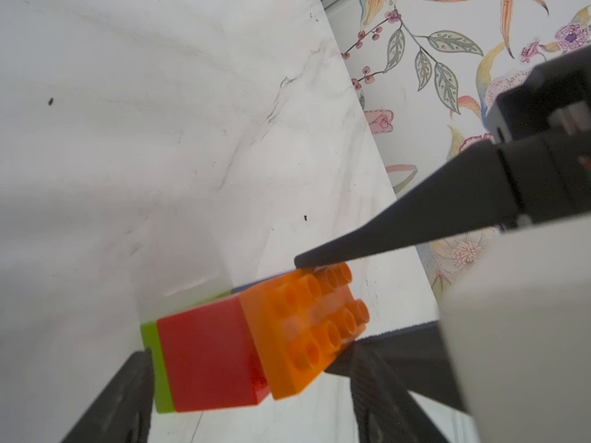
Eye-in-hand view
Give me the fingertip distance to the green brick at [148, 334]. The fingertips are 0.061 m from the green brick at [148, 334].
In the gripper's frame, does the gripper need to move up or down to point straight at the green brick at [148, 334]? For pointing at the green brick at [148, 334], the required vertical shift in the gripper frame is down.
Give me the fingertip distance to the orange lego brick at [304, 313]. The fingertips are 0.026 m from the orange lego brick at [304, 313].
